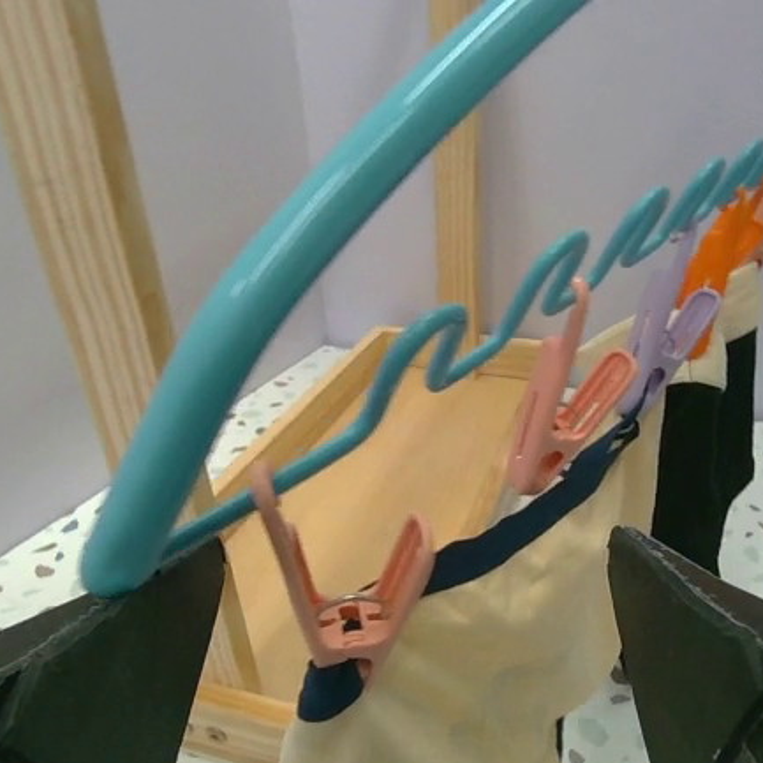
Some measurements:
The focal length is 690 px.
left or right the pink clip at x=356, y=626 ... left
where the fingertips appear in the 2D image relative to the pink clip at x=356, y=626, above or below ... above
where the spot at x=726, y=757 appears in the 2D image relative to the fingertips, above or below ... below
